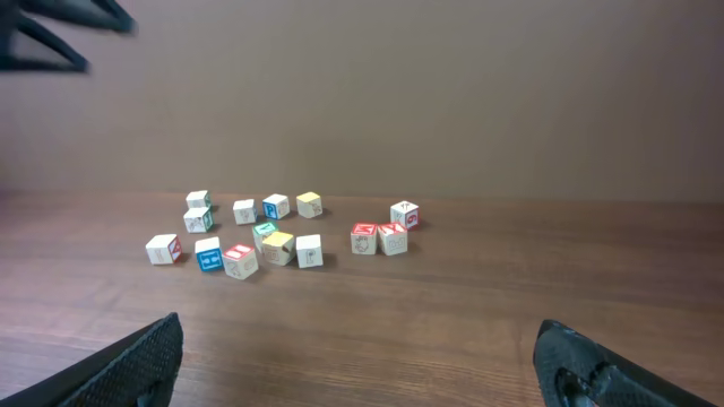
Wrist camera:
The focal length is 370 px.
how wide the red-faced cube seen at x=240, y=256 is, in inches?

approximately 1.6 in

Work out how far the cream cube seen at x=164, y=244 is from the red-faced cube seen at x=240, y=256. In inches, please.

approximately 4.7 in

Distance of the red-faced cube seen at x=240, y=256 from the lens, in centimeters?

approximately 44.0 cm

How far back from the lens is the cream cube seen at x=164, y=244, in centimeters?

approximately 48.0 cm

